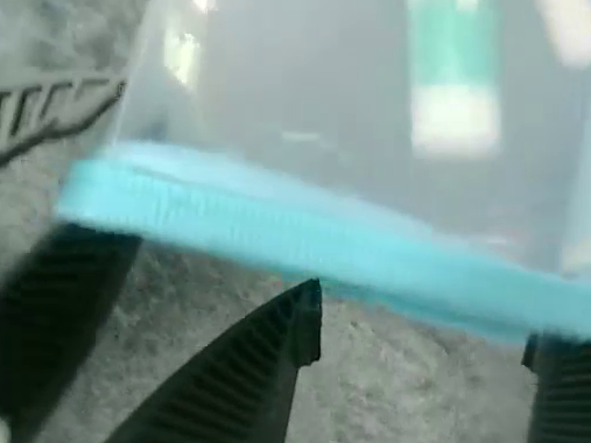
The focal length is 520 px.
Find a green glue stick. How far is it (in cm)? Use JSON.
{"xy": [456, 115], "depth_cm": 17.1}
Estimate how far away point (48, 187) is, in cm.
20.9
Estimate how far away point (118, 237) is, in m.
0.114
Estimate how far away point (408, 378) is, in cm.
23.1
